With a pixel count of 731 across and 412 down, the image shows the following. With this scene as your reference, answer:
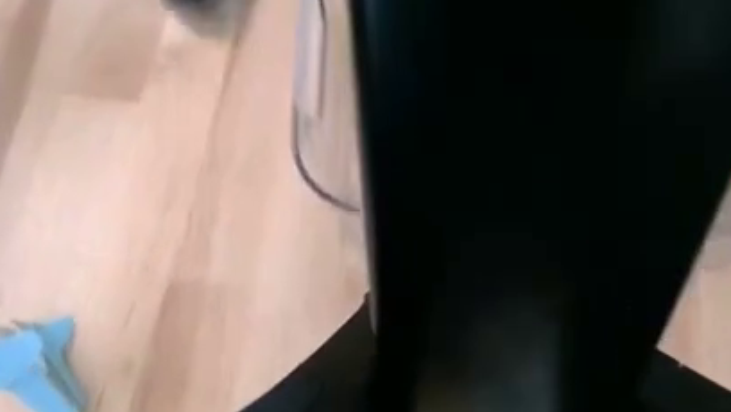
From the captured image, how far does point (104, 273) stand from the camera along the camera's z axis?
12.75 inches

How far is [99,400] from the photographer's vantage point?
0.299 metres

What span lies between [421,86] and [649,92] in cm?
1.8

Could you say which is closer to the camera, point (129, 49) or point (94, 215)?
point (94, 215)

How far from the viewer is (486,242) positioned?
0.055 m

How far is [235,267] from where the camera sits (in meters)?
0.321

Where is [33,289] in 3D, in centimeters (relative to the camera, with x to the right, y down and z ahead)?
(-17.5, 4.5, 32.3)

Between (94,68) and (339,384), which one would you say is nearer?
(339,384)

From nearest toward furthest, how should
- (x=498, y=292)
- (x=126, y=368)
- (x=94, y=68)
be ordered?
1. (x=498, y=292)
2. (x=126, y=368)
3. (x=94, y=68)

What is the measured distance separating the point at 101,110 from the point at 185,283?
123 millimetres

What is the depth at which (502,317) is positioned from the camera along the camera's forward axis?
2.41 inches

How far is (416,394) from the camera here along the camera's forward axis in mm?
73

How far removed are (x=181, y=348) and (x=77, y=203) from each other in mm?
105

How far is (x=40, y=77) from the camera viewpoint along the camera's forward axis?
1.224 feet

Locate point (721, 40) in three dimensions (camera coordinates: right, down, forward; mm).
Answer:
(26, -12, 39)

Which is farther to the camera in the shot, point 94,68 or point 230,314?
point 94,68

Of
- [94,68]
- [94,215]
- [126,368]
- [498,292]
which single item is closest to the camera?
[498,292]

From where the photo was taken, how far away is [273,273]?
0.318 meters

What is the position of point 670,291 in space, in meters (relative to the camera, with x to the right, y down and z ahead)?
(0.031, 0.009, 0.056)

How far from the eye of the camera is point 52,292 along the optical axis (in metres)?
0.321

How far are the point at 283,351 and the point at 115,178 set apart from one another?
141mm

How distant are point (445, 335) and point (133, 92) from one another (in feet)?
1.132
